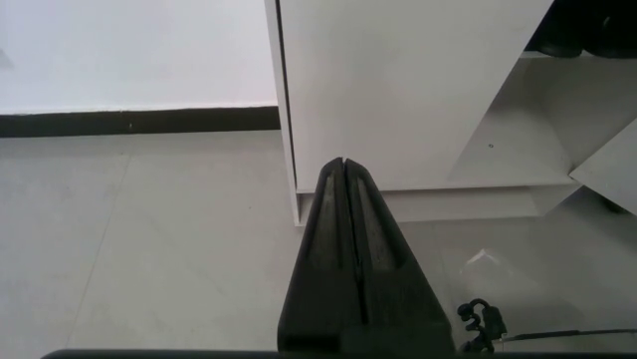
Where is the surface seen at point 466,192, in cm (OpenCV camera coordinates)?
(26.5, 1.8, 57.4)

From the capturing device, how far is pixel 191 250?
0.533 metres

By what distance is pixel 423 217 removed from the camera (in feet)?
1.815

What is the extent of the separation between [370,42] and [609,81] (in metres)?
0.350

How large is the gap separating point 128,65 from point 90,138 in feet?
0.700

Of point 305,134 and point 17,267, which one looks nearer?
point 305,134

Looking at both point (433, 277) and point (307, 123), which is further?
point (433, 277)

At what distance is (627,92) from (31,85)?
88.7 centimetres

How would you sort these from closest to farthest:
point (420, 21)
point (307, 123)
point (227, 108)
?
1. point (420, 21)
2. point (307, 123)
3. point (227, 108)

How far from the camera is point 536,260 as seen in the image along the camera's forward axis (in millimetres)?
529

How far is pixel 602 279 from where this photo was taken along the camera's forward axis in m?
0.513

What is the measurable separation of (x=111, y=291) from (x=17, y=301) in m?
0.138

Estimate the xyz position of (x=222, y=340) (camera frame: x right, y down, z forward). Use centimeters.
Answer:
(-13.2, 22.3, 45.9)

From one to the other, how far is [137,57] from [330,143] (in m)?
0.386

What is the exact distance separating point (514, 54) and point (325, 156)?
20.9 centimetres

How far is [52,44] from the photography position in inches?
20.14

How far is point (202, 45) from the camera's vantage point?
0.523 metres

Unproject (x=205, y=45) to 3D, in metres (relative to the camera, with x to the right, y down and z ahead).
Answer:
(-0.177, -0.219, 0.523)

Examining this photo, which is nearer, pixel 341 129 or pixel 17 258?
pixel 341 129

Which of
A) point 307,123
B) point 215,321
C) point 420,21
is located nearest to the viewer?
point 420,21

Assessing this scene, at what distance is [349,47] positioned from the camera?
0.272 metres

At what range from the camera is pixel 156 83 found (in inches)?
22.76

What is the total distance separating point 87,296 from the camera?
1.618ft
